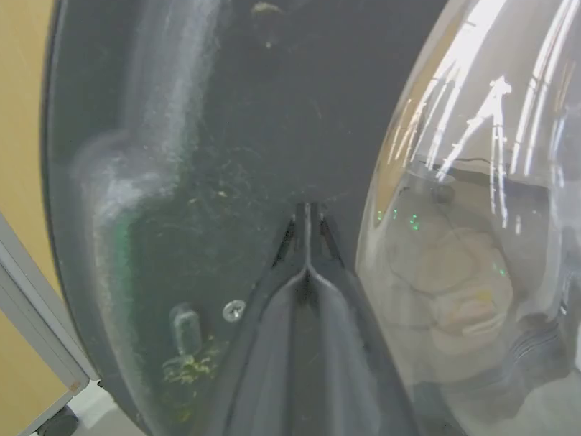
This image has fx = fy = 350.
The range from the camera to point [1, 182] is 46 centimetres.
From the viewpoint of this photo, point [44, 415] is 65 centimetres away.
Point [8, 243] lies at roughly 50 centimetres from the camera.
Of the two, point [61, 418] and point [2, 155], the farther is point [61, 418].
